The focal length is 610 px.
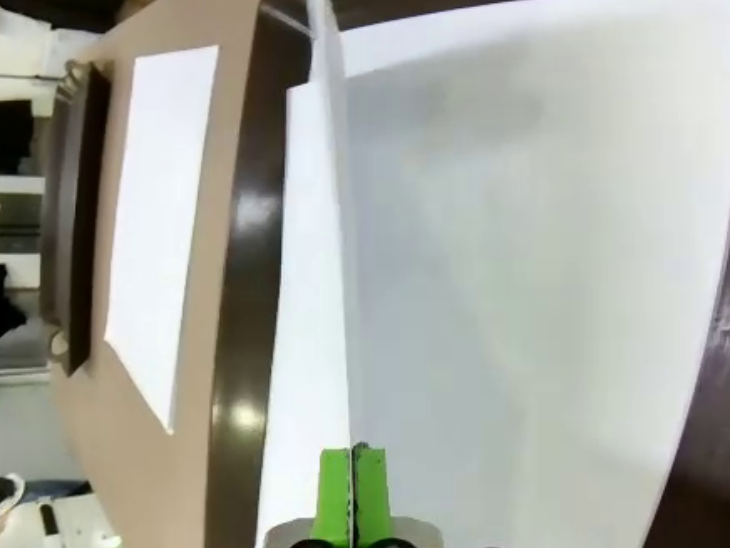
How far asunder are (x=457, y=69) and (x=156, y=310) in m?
0.353

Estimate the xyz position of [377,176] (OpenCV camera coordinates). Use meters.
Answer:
(0.005, -0.040, 0.251)

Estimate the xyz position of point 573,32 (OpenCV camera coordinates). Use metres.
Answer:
(0.066, -0.077, 0.174)

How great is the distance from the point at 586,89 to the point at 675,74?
0.030 meters

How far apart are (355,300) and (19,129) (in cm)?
428.3

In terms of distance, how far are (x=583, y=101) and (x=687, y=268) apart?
0.061 meters

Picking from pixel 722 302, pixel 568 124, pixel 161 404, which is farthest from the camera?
pixel 161 404

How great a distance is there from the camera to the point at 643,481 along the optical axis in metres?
0.153

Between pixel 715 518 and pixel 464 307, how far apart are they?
0.111m

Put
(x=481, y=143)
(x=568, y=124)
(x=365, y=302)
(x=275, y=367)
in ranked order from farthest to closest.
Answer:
(x=275, y=367) > (x=365, y=302) > (x=481, y=143) > (x=568, y=124)

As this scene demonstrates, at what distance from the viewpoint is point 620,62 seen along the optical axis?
0.162 metres

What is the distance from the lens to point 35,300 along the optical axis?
4.138 m

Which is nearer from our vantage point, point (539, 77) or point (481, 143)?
point (539, 77)

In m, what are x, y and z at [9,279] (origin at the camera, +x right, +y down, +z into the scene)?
(-2.658, 0.011, 4.001)

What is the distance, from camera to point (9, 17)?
1.796 meters

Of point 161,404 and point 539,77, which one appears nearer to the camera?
point 539,77

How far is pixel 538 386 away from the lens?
18.5cm

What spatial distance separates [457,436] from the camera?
21.2 centimetres

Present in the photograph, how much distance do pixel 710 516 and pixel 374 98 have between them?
203 mm

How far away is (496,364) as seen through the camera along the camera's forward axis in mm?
199

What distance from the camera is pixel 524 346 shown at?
0.190 m

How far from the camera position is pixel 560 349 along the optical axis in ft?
0.587

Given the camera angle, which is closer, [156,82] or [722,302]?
[722,302]
